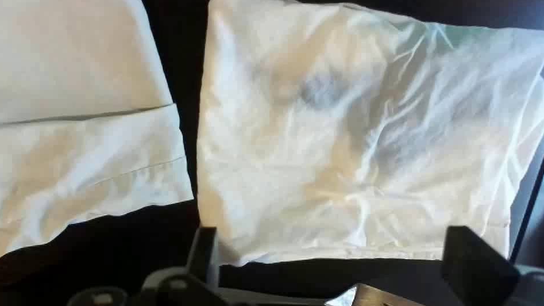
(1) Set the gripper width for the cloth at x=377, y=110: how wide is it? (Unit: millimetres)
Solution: about 243 millimetres
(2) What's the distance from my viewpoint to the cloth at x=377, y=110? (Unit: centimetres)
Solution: about 39.8 centimetres
